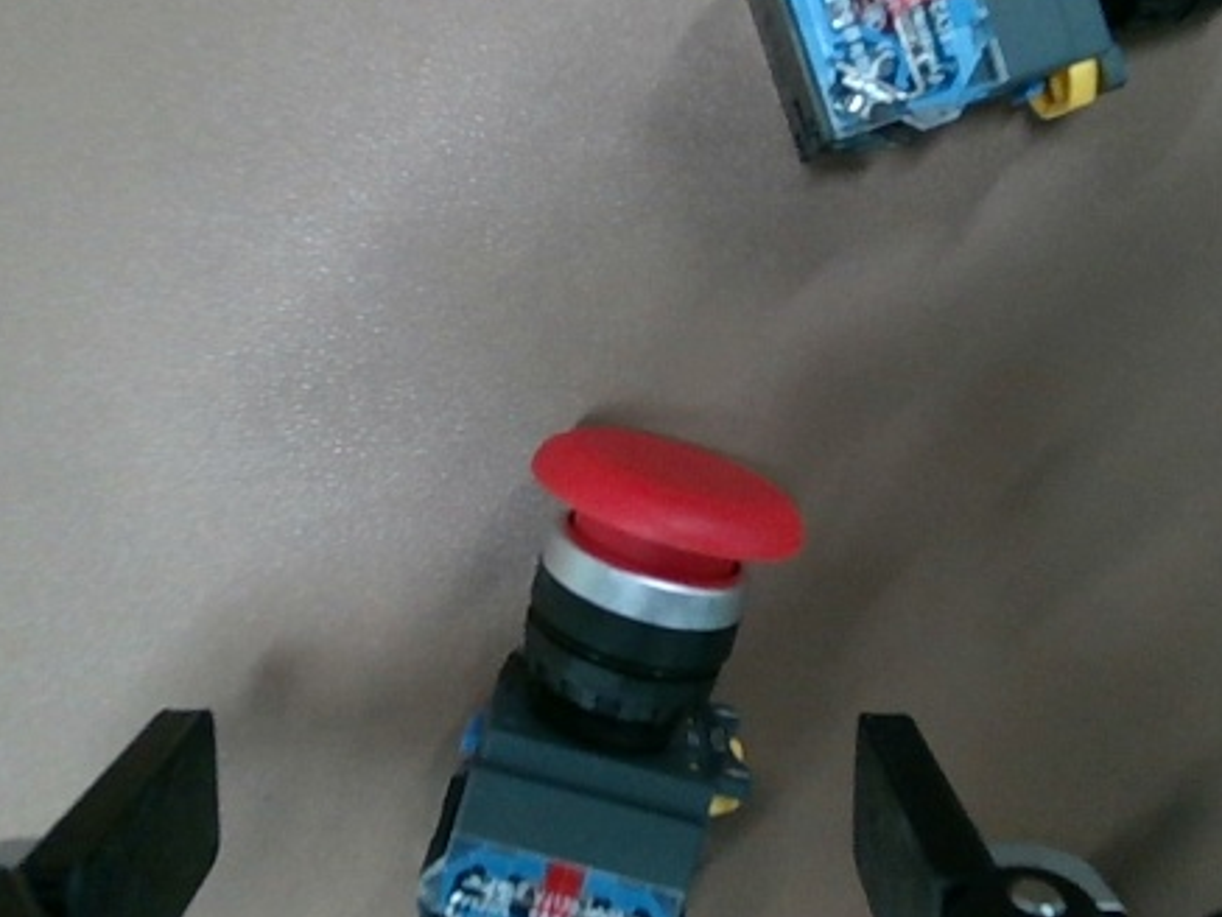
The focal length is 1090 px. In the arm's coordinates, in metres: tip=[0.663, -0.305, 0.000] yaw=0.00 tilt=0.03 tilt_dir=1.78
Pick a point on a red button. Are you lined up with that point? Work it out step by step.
Red button: at (641, 624)
Where the gripper would land: (539, 737)
Gap right in the image ≈ 0.016 m
Gap up in the image ≈ 0.024 m
Image right, in the arm's axes = (cos(yaw), sin(yaw)) = (cos(0.00), sin(0.00)) = (1.000, 0.000)
Image up, in the arm's axes = (-sin(yaw), cos(yaw)) = (0.000, 1.000)
Move = gap right × image right + gap up × image up = 0.016 × (1.000, 0.000) + 0.024 × (0.000, 1.000) = (0.016, 0.024) m
Goal = tip + move = (0.663, -0.305) + (0.016, 0.024) = (0.679, -0.281) m
Distance to move = √(0.016² + 0.024²) = 0.029 m
Lined up (within 0.02 m)? 0.029 ≥ 0.02, so no
